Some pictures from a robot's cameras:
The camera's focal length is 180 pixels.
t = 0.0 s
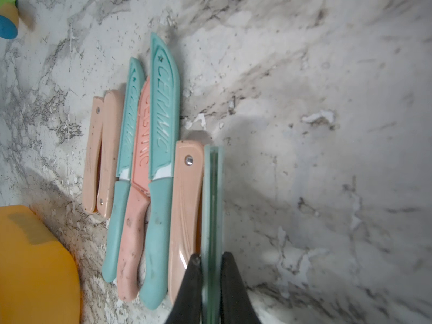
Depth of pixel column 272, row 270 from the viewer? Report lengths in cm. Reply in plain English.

Close to 9.1cm.

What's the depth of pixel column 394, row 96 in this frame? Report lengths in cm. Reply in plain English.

I'd say 6.9cm.

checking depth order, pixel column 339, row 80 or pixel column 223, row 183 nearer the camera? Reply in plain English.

Pixel column 339, row 80, I think.

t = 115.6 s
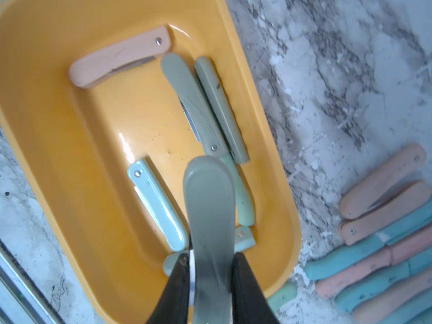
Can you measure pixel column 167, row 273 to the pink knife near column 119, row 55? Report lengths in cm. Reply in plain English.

Around 20.2cm.

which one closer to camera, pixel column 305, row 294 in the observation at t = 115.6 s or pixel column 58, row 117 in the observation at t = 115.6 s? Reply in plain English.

Pixel column 58, row 117 in the observation at t = 115.6 s is in front.

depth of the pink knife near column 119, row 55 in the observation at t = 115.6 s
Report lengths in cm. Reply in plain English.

Roughly 16.3cm from the viewpoint.

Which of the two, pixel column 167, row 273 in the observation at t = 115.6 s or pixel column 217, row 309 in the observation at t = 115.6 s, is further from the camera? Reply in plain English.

The farther one is pixel column 167, row 273 in the observation at t = 115.6 s.

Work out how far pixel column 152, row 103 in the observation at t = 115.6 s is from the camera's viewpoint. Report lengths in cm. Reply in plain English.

Estimated at 17.6cm.

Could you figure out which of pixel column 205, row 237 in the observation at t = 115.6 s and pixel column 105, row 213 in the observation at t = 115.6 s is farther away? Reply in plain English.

The more distant is pixel column 105, row 213 in the observation at t = 115.6 s.

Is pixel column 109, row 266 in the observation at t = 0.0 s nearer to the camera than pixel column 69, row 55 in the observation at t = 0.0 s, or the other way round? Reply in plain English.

Pixel column 109, row 266 in the observation at t = 0.0 s sits closer.

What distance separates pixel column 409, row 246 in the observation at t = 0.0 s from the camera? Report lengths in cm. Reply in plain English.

6.8cm from the camera.

